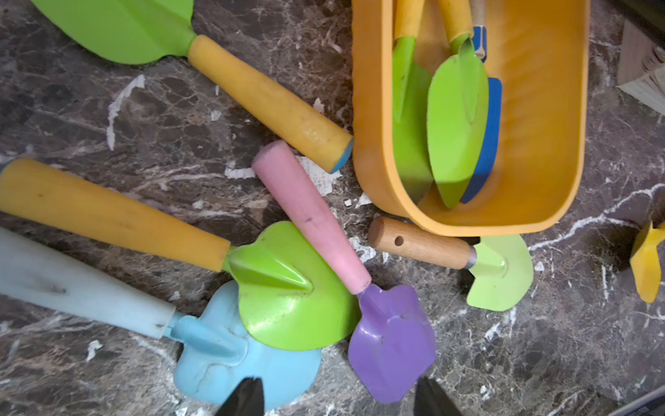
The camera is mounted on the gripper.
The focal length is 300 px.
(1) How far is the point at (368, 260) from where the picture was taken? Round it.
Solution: Approximately 9 in.
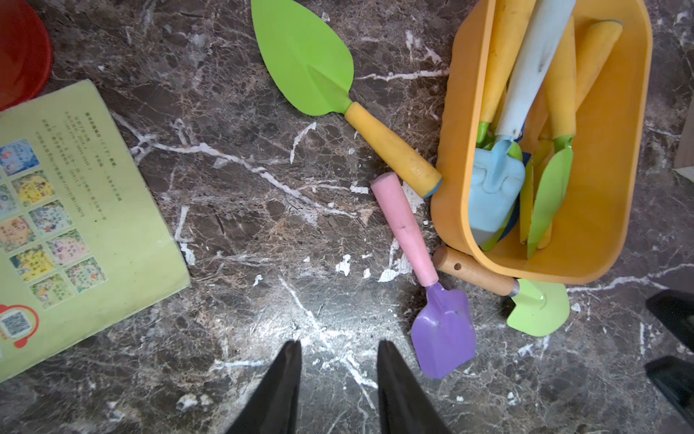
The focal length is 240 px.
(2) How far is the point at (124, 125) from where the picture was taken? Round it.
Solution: Approximately 8 in.
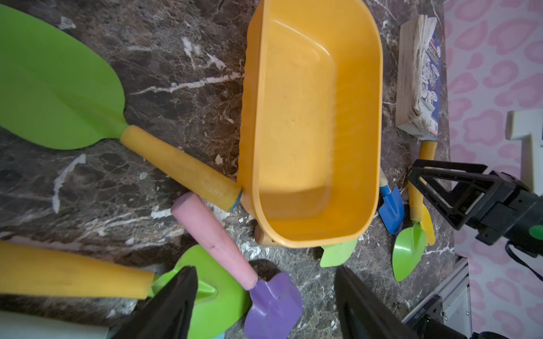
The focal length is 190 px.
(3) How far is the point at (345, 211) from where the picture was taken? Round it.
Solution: Approximately 9 in.
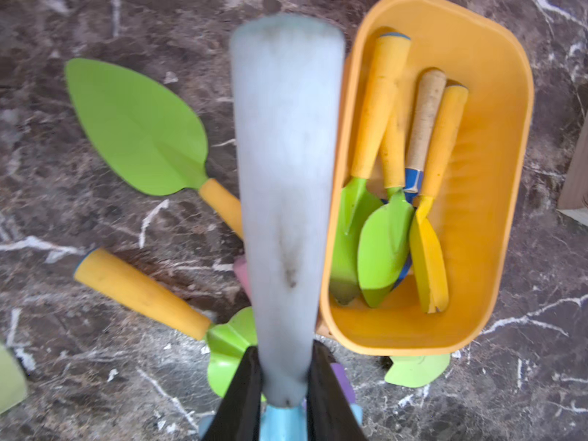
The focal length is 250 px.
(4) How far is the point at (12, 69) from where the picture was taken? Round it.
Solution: Approximately 6 in.
